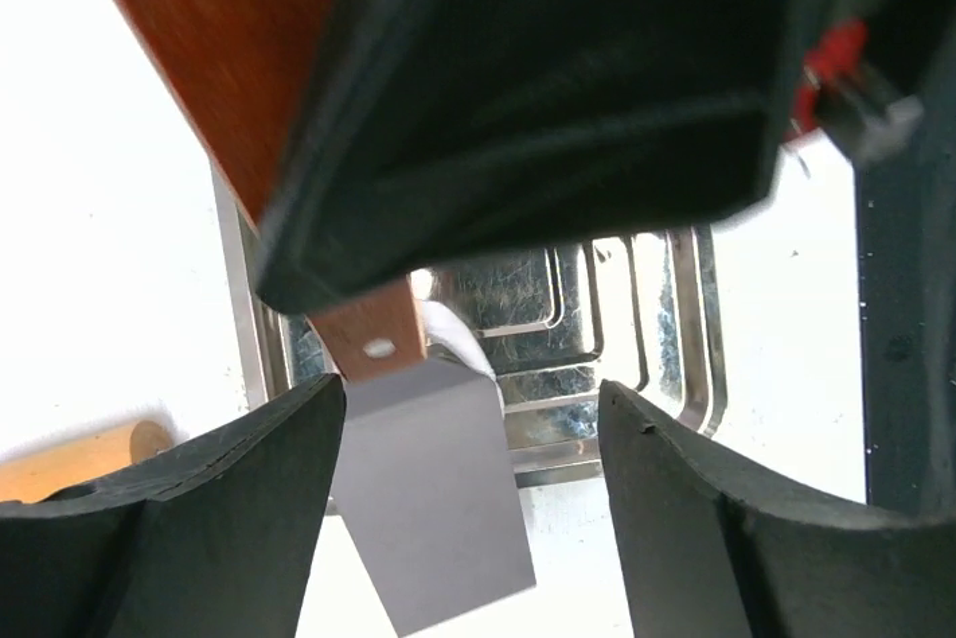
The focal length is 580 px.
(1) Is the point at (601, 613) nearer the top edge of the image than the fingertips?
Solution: No
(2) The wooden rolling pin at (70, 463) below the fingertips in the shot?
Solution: Yes
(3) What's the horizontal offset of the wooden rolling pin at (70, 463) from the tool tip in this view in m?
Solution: Left by 0.201 m
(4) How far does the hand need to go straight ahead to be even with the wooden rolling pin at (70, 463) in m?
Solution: Approx. 0.041 m
